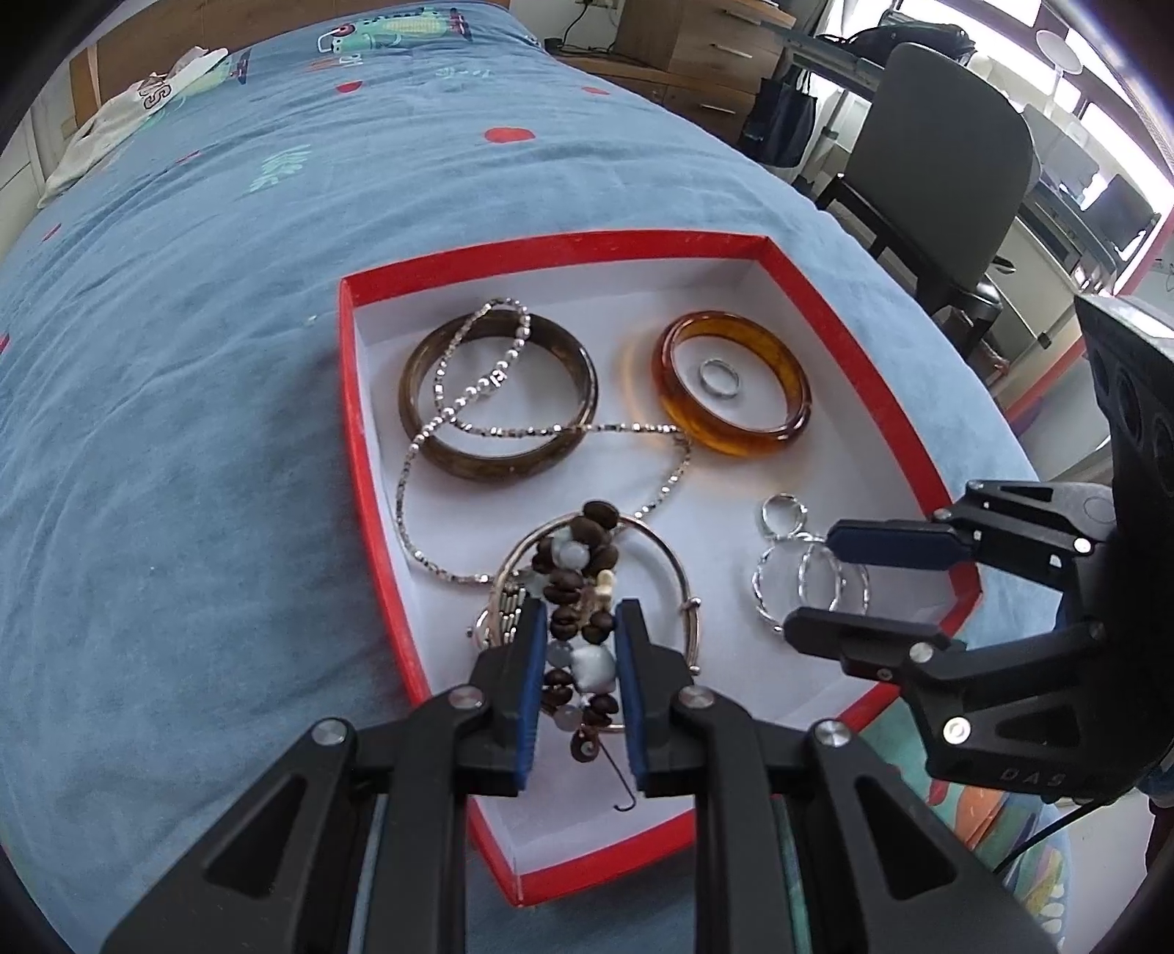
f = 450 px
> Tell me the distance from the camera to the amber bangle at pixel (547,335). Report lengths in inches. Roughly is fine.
7
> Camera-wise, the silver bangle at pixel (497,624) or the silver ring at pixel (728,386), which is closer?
silver bangle
